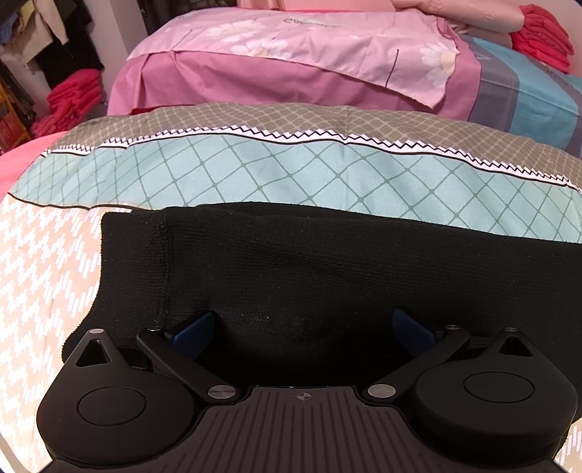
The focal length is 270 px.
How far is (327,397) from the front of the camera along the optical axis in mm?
60

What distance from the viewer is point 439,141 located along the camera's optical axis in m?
0.203

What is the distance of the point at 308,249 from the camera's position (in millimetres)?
144

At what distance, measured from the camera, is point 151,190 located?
194 millimetres

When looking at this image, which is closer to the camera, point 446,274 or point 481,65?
point 446,274

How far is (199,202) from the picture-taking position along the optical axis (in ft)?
0.620

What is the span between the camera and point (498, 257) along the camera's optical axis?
14.0cm

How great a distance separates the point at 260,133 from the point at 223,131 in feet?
0.115

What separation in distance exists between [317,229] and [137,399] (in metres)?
0.120

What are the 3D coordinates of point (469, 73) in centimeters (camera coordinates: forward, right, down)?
(45.4, 40.5, -41.4)

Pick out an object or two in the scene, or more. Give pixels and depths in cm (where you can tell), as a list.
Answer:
- black pants [309,269]: 14.3 cm
- bed [44,277]

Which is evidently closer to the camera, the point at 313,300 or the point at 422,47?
the point at 313,300

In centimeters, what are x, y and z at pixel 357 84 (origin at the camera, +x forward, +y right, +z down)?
(55.1, 13.7, -38.4)

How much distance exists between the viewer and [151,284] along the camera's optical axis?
0.494ft

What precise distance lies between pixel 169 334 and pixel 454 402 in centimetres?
9.8

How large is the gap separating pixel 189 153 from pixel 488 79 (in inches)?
27.03

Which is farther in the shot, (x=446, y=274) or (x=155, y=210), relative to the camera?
(x=155, y=210)

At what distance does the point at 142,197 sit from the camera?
0.626ft
